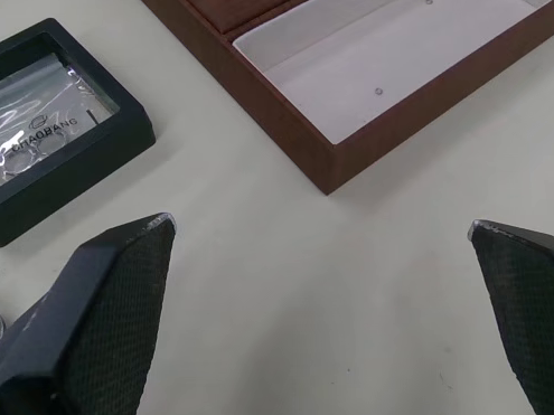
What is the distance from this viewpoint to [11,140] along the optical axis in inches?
6.51

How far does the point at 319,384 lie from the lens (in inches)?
5.07

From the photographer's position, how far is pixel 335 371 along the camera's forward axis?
0.427 feet

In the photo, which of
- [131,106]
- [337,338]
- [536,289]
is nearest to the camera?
[536,289]

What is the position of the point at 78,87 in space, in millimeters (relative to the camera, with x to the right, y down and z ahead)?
(-81, -49, 178)

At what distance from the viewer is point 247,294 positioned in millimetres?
142

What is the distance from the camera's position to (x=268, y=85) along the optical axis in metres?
0.150

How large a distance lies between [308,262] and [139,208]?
0.063m

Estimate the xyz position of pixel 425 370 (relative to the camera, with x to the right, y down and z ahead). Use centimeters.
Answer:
(4.4, 4.9, 12.9)

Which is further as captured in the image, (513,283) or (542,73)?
(542,73)

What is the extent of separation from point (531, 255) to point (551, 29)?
0.158m

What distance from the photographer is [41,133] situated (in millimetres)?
166

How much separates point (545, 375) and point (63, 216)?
0.151 meters

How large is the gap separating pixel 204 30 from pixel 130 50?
47mm

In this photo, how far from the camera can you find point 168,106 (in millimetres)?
179

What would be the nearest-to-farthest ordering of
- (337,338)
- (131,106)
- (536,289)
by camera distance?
(536,289)
(337,338)
(131,106)

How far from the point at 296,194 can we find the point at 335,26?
84mm

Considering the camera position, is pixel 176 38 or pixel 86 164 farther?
pixel 176 38

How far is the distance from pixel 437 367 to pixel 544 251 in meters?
0.068

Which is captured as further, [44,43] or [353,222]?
[44,43]

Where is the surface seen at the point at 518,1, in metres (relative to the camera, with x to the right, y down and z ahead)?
(0.119, -0.101, 0.205)

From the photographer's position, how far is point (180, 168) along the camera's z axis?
16.5 cm

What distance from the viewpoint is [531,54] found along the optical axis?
0.190m
